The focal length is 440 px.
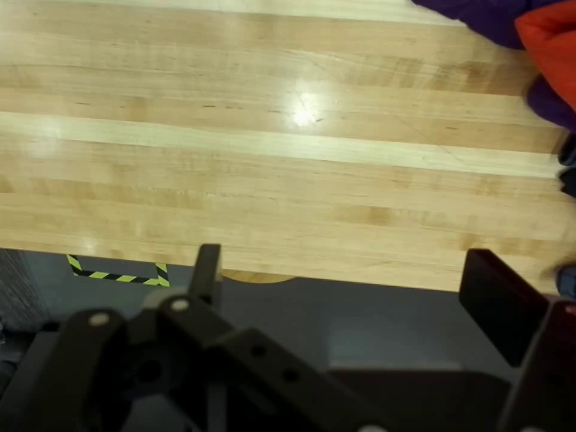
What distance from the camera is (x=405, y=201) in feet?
1.493

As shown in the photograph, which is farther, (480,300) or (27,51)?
(27,51)

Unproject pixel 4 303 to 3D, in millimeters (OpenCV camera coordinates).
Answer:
(-1551, 478, 2326)

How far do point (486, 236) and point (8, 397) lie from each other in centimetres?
242.0

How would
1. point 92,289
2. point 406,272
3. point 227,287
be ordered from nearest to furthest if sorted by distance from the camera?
point 406,272
point 227,287
point 92,289

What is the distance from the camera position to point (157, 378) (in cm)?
11.2

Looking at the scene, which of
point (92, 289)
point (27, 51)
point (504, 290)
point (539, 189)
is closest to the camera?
point (504, 290)

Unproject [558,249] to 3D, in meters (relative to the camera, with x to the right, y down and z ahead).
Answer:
(0.289, 0.036, 0.488)

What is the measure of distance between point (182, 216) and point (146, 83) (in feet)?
0.512

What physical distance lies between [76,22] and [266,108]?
17.1cm

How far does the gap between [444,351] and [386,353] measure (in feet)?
0.895

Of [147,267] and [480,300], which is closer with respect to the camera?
[480,300]

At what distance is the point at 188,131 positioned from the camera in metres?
0.412

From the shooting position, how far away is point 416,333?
6.882 ft

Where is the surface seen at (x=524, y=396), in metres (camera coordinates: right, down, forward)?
(0.040, 0.031, 0.078)

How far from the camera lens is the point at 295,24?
344 millimetres

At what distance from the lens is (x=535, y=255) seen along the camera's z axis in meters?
0.496

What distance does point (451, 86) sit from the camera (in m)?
0.372

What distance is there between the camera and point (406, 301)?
6.398ft

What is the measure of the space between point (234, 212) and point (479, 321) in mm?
349

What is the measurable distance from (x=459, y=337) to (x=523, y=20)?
6.691 feet

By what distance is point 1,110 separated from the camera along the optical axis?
1.337 ft

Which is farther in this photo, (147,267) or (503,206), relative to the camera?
(147,267)
